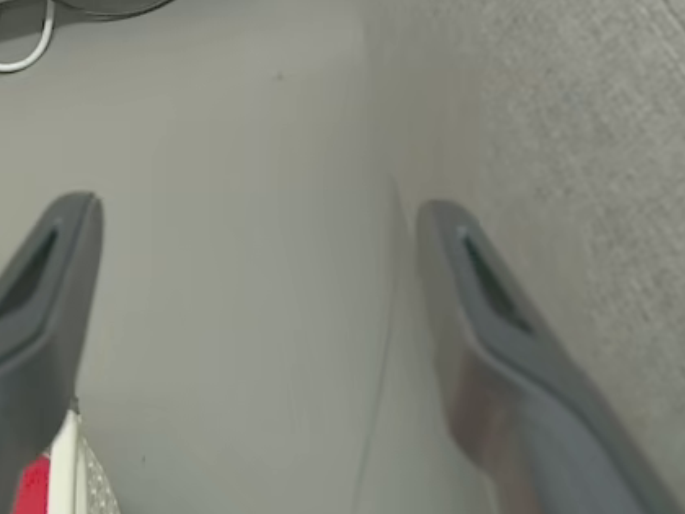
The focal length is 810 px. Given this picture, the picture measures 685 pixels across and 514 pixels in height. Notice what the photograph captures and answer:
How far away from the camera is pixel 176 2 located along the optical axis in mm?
744

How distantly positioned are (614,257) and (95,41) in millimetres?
652

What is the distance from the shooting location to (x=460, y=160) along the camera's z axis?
25.3cm

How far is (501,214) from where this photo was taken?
0.732 ft

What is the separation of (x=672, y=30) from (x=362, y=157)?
441 mm

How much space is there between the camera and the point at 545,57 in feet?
0.66

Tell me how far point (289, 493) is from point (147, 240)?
218 mm

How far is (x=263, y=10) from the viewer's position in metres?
0.72

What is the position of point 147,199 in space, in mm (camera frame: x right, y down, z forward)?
(-151, -45, 607)

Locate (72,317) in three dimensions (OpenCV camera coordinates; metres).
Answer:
(-0.031, 0.007, 0.090)

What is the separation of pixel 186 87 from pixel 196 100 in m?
0.02

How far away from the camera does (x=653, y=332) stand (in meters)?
0.16

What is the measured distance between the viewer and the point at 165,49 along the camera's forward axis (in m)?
0.70

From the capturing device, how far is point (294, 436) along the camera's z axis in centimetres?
48.9

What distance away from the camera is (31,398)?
81 mm

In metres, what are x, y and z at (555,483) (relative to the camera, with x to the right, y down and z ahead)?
(0.018, 0.019, 0.072)
